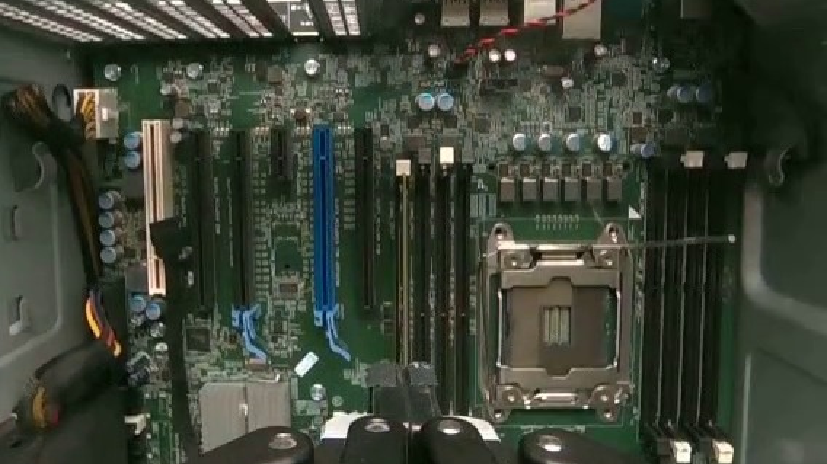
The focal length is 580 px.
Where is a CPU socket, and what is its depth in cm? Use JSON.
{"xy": [552, 322], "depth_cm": 28.7}
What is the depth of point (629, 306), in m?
0.287
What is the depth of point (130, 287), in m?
0.292
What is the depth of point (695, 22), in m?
0.278
